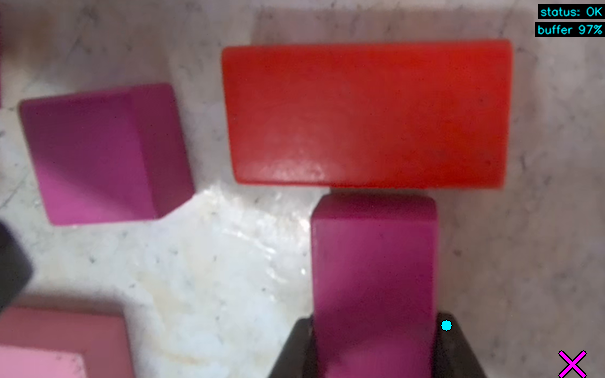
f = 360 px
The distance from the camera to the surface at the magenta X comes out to 94 millimetres.
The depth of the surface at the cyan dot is 88 millimetres.
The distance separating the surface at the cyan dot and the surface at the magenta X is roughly 42 millimetres.
